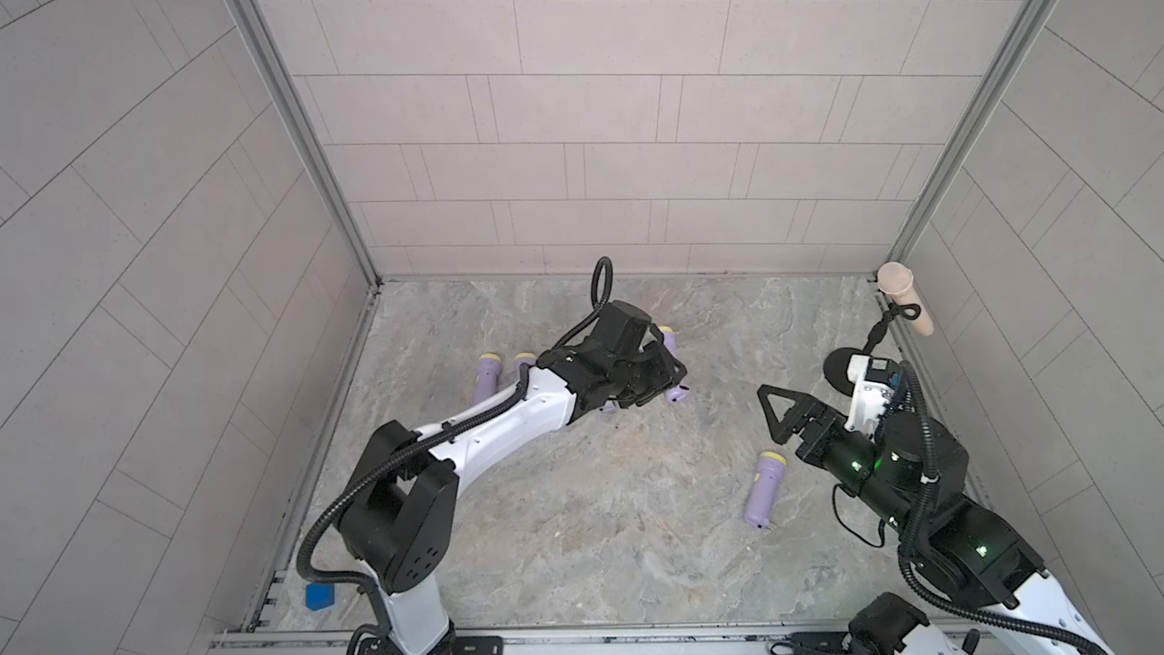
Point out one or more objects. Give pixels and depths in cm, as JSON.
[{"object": "beige microphone on stand", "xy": [895, 278], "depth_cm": 82.3}]
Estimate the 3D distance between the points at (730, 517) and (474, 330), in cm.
60.4
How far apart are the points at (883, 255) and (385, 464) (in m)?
1.132
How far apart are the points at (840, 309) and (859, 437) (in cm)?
61.8
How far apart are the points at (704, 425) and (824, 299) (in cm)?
42.6
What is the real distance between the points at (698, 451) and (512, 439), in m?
0.486
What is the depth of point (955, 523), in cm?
52.1
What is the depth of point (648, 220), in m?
1.143
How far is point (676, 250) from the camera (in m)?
1.203
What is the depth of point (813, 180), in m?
1.070
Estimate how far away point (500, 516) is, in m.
0.866
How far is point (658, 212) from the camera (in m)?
1.133
